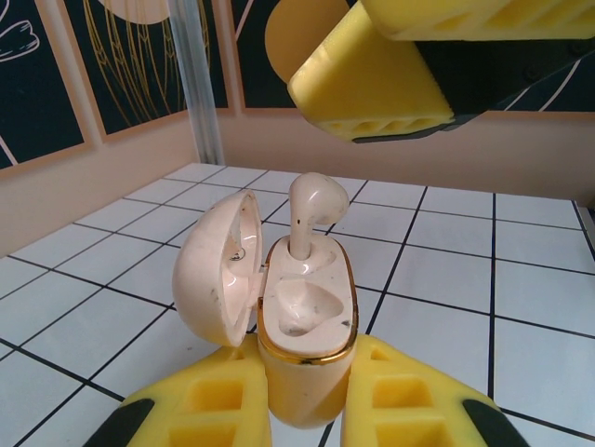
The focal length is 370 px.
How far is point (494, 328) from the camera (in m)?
0.32
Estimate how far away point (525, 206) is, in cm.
51.9
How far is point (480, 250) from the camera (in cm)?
43.0
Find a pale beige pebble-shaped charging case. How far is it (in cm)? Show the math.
Pixel: (307, 302)
Edges: (199, 221), (348, 372)
Span in the image = √((348 - 199)² + (372 - 221)²) = 212 px
Actual span ≈ 4.6 cm
Distance from the camera = focal length · actual span / span in the image = 370 · 4.6 / 212 = 8.0 cm
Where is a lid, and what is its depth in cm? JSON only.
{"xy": [218, 277], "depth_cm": 7.5}
